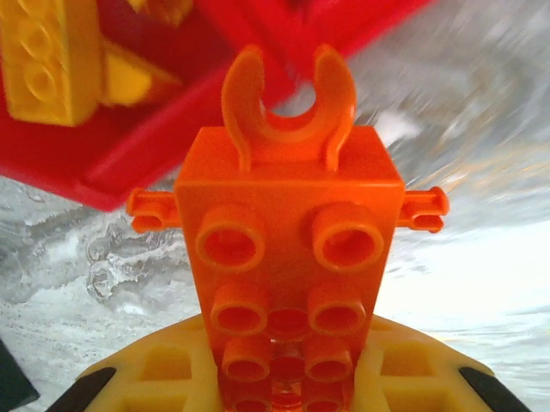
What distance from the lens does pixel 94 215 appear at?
0.718ft

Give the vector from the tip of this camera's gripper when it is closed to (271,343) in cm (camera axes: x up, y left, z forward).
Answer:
(0.8, 0.3, -2.6)

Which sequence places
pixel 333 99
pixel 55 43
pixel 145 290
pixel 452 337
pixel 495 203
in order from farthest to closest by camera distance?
pixel 145 290 > pixel 452 337 > pixel 495 203 > pixel 55 43 > pixel 333 99

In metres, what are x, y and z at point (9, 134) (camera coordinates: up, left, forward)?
(0.030, 0.113, 0.139)

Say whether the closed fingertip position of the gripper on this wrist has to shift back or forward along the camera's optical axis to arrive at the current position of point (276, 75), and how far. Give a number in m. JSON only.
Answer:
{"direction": "forward", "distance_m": 0.034}

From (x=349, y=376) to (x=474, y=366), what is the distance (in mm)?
23

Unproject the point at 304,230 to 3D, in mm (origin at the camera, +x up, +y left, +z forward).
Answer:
(-3, -4, 49)

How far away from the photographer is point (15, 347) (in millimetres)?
275

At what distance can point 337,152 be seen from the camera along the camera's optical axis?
4.7cm

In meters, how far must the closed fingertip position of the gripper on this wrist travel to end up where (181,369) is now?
0.04

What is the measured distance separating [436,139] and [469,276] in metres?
0.07

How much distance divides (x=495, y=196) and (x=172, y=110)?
149mm

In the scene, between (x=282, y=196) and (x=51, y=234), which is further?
(x=51, y=234)

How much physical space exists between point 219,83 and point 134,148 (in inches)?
1.92

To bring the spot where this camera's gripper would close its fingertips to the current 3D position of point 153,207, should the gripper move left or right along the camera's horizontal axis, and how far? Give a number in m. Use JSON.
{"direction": "left", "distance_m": 0.025}

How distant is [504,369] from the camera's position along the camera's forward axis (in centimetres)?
17.3

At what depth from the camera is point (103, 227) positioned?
0.22m

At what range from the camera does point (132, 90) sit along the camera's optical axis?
152 mm

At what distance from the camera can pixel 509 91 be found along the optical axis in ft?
0.47

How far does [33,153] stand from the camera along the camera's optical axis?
14.4 centimetres

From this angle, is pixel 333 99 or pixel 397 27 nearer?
pixel 333 99

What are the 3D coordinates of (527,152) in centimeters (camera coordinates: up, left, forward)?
(2.4, -10.9, 14.7)

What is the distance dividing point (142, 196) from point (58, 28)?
10.9 cm

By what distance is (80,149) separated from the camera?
166 millimetres

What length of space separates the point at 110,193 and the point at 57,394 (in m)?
0.22

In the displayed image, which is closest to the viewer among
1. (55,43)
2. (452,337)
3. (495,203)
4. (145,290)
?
(55,43)
